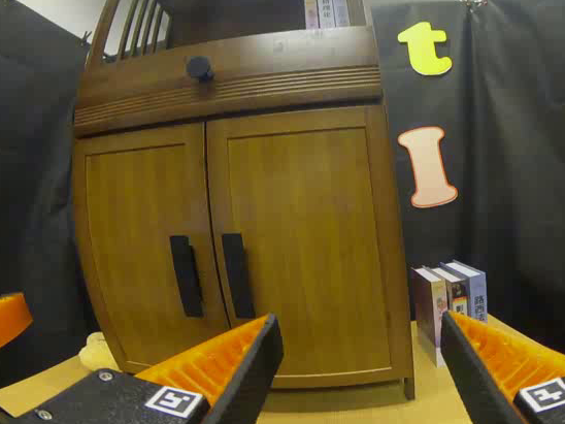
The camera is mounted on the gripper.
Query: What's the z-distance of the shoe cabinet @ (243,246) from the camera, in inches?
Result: It's roughly 20.1 in from the lens.
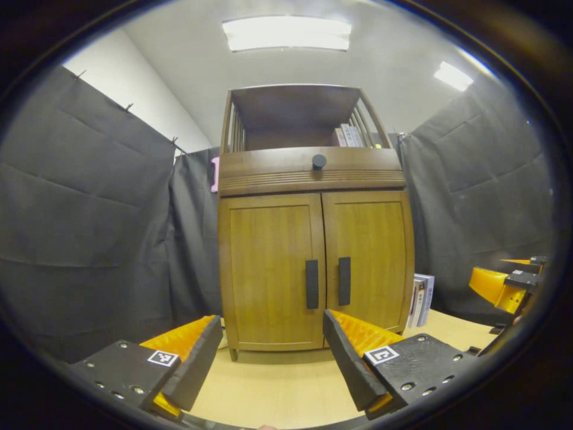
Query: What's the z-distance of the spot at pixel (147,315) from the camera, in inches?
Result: It's roughly 23.4 in from the lens.
